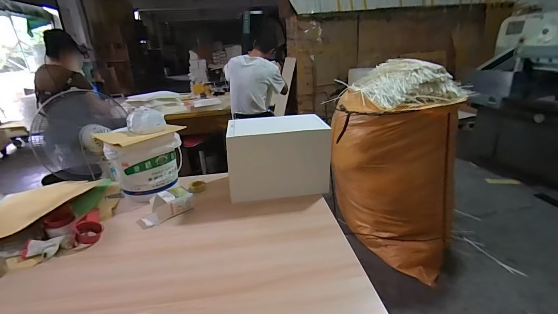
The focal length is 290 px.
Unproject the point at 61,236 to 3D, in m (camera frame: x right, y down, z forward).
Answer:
(-0.642, 0.233, 0.860)

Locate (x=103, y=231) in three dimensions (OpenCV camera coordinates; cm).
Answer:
(-54.5, 23.2, 90.8)

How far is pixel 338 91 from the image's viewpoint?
7.455 ft

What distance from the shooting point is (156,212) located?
964 mm

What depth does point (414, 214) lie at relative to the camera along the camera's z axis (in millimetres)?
1595

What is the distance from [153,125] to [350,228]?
151.0 cm

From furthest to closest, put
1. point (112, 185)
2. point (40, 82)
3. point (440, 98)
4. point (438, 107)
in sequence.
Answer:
point (40, 82)
point (440, 98)
point (438, 107)
point (112, 185)

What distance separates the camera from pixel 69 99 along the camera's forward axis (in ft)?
5.993

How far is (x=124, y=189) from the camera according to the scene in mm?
1073

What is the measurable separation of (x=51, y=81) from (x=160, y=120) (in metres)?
1.336

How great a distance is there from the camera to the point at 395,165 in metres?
1.535

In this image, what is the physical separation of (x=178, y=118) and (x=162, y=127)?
1474mm

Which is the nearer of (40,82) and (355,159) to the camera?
(355,159)

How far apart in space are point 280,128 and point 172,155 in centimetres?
44.4

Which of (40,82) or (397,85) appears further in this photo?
(40,82)

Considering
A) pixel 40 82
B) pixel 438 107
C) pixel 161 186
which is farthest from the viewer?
pixel 40 82

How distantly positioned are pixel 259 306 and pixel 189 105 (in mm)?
2406

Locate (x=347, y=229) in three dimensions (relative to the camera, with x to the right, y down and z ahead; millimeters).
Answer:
(481, 510, 2060)

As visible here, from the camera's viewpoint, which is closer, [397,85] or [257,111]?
[397,85]

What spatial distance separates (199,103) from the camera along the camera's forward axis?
9.196ft

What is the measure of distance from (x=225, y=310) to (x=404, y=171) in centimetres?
117.8

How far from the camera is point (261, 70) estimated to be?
2.248 meters

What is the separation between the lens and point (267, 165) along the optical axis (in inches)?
41.54
